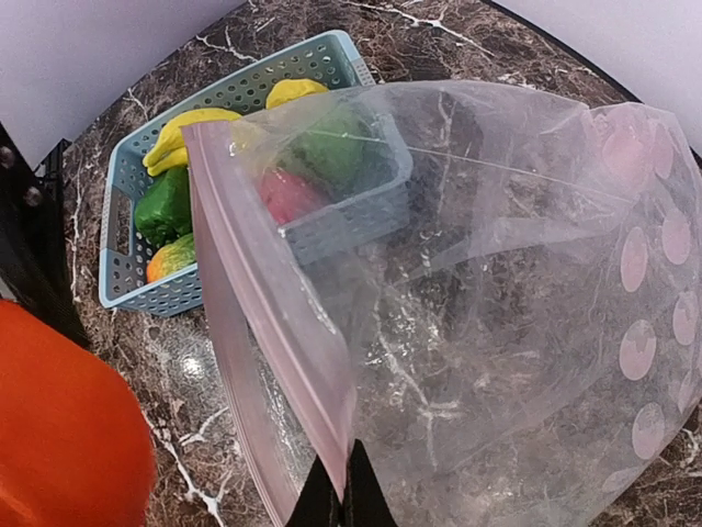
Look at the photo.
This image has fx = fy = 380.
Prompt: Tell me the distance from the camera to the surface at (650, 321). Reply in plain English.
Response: About 24.7 cm from the camera.

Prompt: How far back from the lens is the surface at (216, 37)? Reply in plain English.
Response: About 54.5 cm.

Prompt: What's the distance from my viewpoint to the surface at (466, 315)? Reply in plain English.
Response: It's 28.5 cm away.

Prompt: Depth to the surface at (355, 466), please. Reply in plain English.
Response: That's 7.7 cm.

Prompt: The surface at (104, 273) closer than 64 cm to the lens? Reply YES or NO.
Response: YES

